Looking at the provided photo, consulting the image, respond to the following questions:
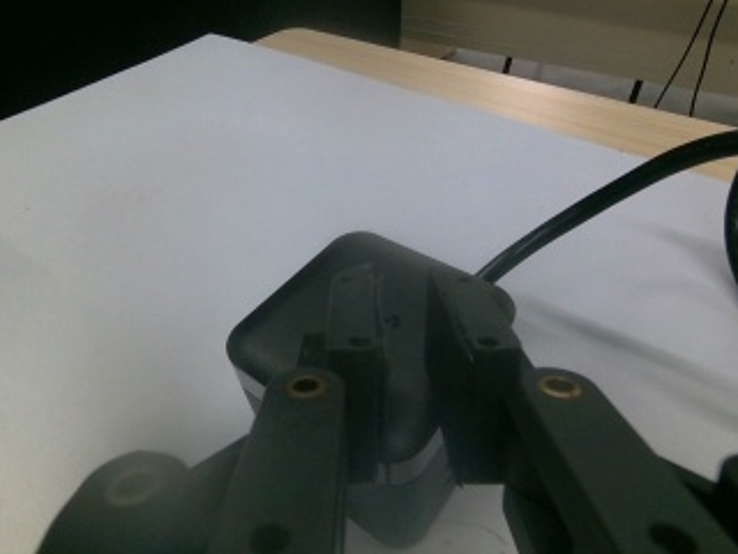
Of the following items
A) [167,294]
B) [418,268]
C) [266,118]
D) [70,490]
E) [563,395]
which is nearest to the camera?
[563,395]

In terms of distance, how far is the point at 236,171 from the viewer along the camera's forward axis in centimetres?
29.5

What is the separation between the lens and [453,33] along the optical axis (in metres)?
1.449

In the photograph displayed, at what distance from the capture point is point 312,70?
15.41 inches

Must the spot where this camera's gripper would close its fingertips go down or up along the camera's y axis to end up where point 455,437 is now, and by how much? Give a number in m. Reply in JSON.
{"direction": "down", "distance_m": 0.019}

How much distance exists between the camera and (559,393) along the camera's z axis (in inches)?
2.77

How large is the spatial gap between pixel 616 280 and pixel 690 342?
3.7 cm

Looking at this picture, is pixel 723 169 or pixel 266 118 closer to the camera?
pixel 723 169

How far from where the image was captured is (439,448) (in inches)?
3.69

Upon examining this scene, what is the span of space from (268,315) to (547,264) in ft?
0.445

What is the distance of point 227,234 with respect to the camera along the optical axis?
0.830 ft

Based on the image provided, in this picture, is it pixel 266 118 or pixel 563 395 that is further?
pixel 266 118

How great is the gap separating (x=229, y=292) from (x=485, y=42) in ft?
4.625

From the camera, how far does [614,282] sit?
0.209m

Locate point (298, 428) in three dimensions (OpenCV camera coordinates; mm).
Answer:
(-9, 19, 63)

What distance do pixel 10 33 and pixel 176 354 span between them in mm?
603

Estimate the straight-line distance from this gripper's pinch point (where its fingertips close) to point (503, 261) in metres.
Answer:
0.081

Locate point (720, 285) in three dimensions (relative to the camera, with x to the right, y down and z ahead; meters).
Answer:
(0.142, 0.003, 0.205)

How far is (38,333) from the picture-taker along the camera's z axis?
0.215 metres

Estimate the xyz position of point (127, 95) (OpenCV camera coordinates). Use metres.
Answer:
(-0.191, -0.144, 0.391)

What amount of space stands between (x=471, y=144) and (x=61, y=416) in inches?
9.64

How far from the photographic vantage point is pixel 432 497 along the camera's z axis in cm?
12.5

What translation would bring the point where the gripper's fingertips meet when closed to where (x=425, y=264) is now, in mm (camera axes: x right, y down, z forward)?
(9, -10, 20)

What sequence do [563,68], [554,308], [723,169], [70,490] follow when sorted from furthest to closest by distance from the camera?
[563,68]
[723,169]
[554,308]
[70,490]

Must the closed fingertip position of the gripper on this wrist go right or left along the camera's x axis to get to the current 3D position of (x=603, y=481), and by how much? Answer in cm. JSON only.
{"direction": "right", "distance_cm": 1.9}

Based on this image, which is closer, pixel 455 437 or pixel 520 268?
pixel 455 437
